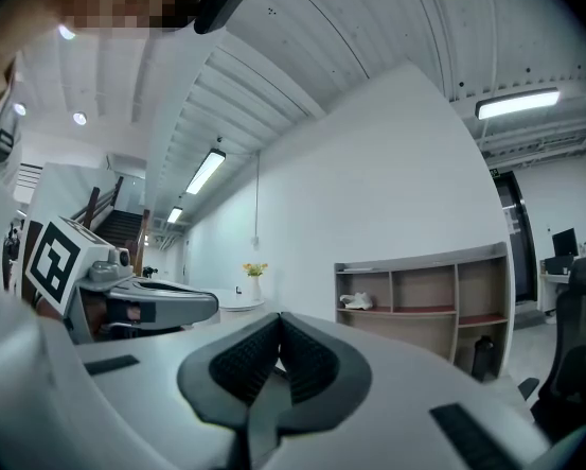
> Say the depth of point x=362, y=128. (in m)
About 1.07 m
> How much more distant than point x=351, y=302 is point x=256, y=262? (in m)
About 0.88 m
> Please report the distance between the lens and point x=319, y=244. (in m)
About 1.22 m
